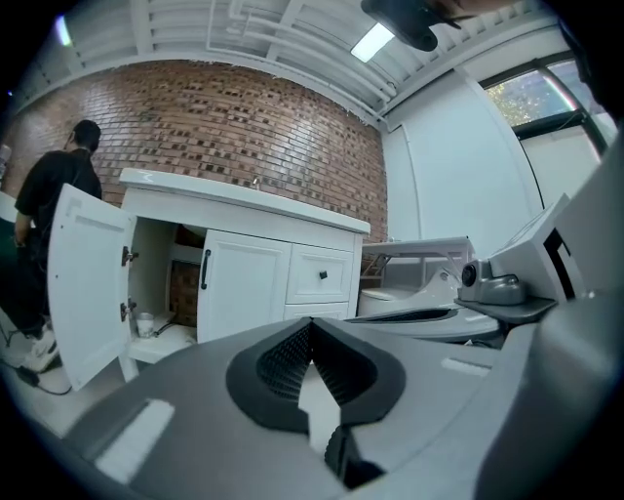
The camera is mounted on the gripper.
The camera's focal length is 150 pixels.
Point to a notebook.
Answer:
No notebook in this image.
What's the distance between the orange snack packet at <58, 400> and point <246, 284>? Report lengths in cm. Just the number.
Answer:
Orange snack packet not found.
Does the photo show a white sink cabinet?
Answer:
Yes.
